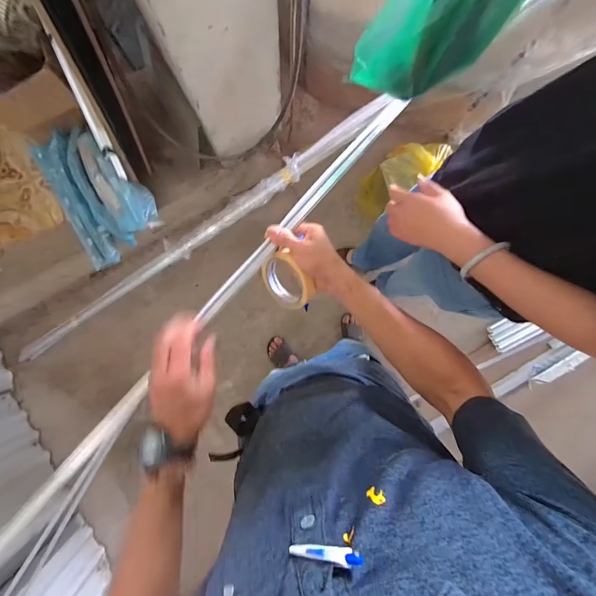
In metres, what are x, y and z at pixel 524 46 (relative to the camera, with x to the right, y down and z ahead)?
(0.773, -0.859, 1.042)

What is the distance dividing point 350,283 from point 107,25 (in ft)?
3.759

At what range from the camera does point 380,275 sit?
1.320 metres

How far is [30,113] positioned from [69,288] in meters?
0.693

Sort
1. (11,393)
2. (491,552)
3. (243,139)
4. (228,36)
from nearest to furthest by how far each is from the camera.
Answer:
(491,552) → (228,36) → (243,139) → (11,393)

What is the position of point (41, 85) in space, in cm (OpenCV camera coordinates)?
(-79.5, -65.8, 94.4)

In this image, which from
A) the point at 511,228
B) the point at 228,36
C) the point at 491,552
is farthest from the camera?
the point at 228,36

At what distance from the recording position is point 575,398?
55.99 inches

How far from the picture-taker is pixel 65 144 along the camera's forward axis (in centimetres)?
105.5

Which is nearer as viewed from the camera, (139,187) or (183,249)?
(139,187)

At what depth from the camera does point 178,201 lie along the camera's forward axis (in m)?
1.251

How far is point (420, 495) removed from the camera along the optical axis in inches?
9.51

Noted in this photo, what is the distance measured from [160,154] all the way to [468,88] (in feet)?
4.010

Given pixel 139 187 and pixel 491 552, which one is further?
pixel 139 187

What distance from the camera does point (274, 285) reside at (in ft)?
1.701

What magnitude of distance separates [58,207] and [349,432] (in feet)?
4.183

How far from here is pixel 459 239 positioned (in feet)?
1.317

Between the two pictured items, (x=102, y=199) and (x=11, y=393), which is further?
(x=11, y=393)

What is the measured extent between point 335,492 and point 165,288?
1364mm

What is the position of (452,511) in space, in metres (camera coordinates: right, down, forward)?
(0.116, 0.161, 0.227)

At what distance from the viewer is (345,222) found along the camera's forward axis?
146.1 cm

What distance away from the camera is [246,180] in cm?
126.7

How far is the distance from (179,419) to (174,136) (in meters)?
1.139
